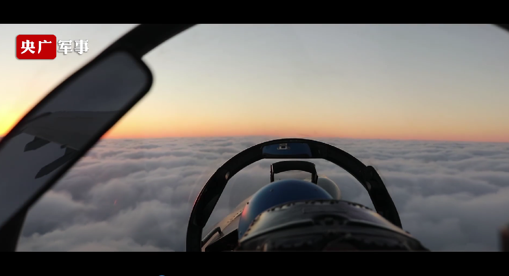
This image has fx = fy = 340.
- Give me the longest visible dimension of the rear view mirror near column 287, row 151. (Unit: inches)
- roughly 6.8 inches
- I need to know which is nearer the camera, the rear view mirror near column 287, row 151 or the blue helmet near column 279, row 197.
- the blue helmet
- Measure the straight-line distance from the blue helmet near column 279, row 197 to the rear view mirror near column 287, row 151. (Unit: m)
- roughly 0.313 metres
